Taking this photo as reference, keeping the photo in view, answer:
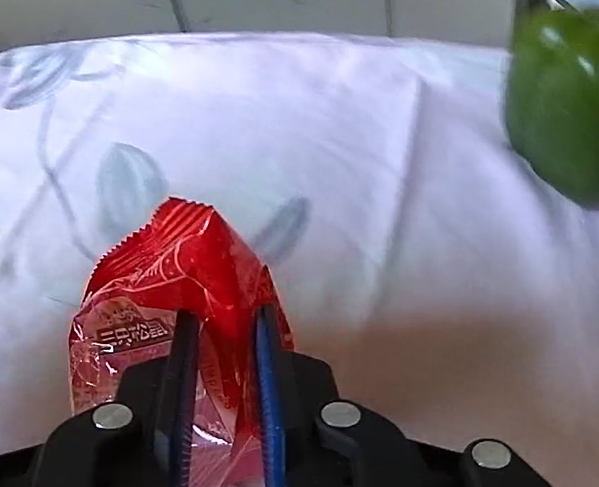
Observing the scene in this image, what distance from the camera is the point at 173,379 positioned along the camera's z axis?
0.088 metres

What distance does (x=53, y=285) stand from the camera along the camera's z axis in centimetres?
22.3

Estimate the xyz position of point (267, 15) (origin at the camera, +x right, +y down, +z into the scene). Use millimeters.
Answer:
(-49, -414, 833)

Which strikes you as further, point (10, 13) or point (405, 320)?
point (10, 13)

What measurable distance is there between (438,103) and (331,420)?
21.7 cm

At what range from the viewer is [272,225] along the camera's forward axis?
231 mm

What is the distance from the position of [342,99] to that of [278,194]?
7.4cm

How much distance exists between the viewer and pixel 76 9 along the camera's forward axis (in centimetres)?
72.7

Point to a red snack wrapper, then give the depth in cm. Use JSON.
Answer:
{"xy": [182, 284], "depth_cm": 11.1}

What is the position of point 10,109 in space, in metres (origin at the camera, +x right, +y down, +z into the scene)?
(-0.222, -0.101, 0.324)

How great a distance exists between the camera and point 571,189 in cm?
20.3

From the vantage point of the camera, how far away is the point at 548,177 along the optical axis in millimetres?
214

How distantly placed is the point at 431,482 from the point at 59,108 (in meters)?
0.337

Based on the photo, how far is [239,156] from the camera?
0.260m

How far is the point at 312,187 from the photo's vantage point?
0.241m

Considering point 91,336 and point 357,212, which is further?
point 357,212

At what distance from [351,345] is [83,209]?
0.162 metres

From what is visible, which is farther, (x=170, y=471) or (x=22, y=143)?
(x=22, y=143)
